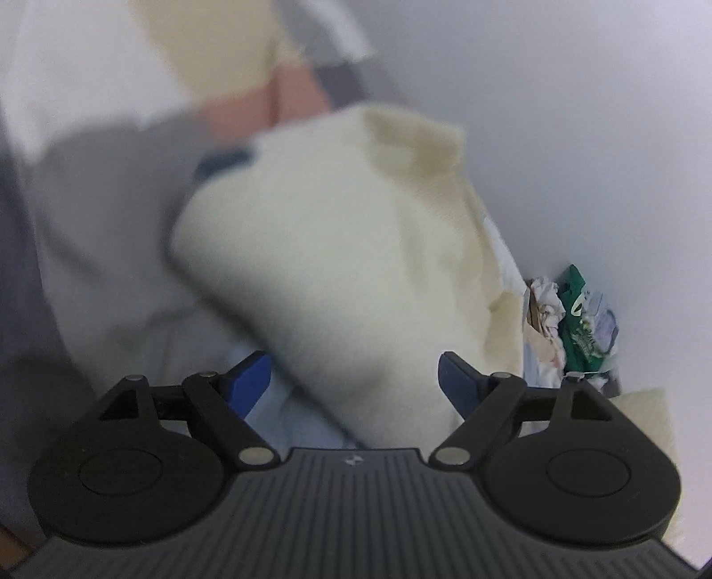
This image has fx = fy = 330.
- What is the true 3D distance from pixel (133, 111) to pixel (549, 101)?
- approx. 122.9 cm
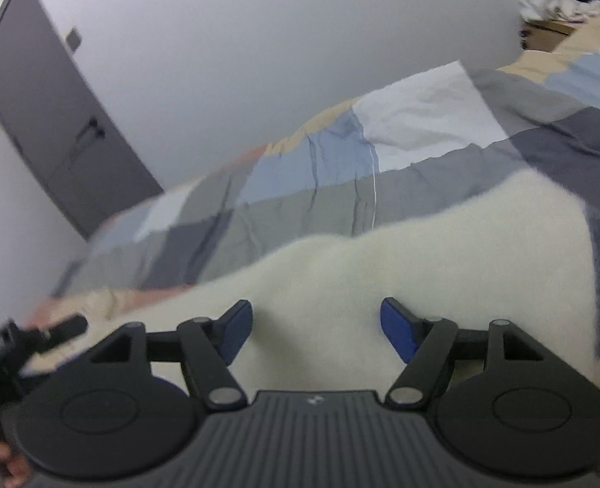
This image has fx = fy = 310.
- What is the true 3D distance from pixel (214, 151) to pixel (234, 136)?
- approx. 12.6 cm
